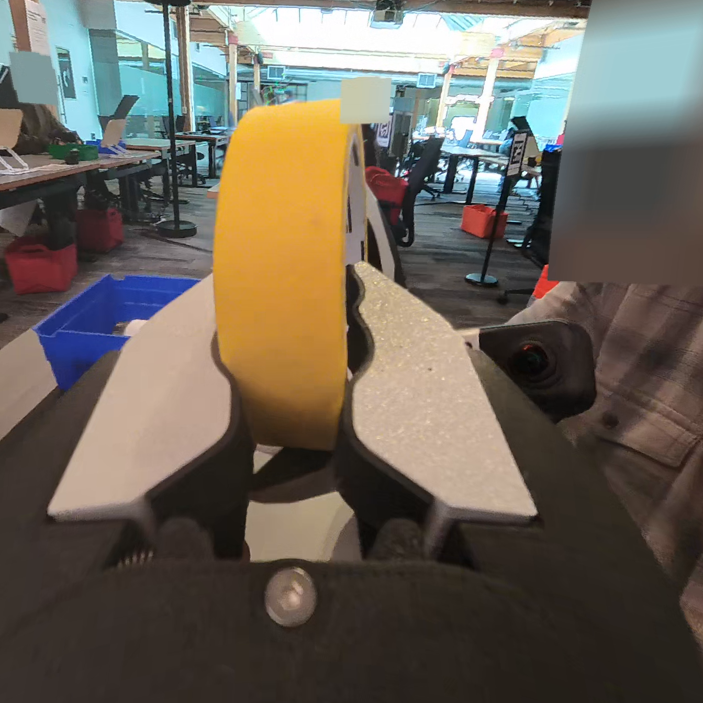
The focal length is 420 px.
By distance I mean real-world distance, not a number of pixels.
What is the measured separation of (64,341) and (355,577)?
57.7 centimetres

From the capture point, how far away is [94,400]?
7.5 centimetres

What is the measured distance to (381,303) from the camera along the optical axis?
10.8 centimetres

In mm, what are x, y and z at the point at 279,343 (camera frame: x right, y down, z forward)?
(-15, -2, 83)

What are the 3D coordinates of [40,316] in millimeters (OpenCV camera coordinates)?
(-1750, -199, 2122)

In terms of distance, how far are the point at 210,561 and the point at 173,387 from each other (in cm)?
3.6

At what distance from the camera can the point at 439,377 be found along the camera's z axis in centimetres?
8.9

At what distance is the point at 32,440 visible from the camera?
0.068 metres

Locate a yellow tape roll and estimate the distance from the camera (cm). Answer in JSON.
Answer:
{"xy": [280, 264], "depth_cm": 7.8}

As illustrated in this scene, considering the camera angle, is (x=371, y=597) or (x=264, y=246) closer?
(x=371, y=597)

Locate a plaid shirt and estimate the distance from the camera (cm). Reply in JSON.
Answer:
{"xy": [688, 481], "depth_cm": 34.8}

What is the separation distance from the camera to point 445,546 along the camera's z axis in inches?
2.72

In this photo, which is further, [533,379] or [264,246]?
[533,379]

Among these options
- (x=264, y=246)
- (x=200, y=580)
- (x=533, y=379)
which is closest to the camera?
(x=200, y=580)

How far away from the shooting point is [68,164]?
8.069ft

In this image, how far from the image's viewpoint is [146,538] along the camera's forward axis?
0.208 ft

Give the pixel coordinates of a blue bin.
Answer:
[101,323]

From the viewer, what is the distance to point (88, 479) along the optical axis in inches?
2.48

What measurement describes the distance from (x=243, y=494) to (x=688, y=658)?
0.206 ft

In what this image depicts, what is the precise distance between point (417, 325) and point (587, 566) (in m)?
0.054
